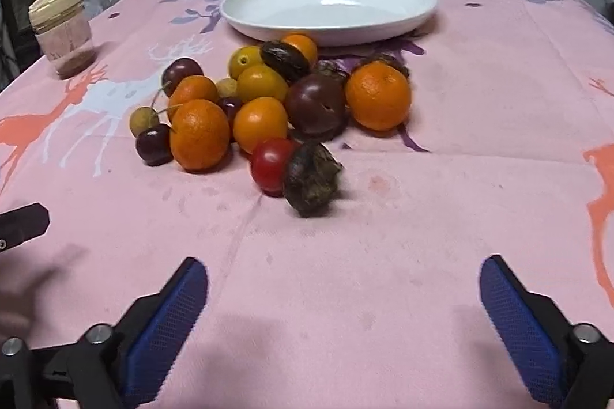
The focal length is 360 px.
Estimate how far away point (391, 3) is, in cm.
42.4
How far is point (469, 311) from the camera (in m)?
0.139
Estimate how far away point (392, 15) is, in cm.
39.8
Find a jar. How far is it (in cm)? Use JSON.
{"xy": [59, 18], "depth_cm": 31.1}
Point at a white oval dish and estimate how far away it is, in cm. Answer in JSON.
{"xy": [341, 7], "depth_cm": 42.5}
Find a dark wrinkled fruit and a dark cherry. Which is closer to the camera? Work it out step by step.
Dark wrinkled fruit: at (312, 171), depth ≈ 17.7 cm
Dark cherry: at (151, 142), depth ≈ 21.5 cm
Compare the depths: 17.7 < 21.5
Closer: dark wrinkled fruit
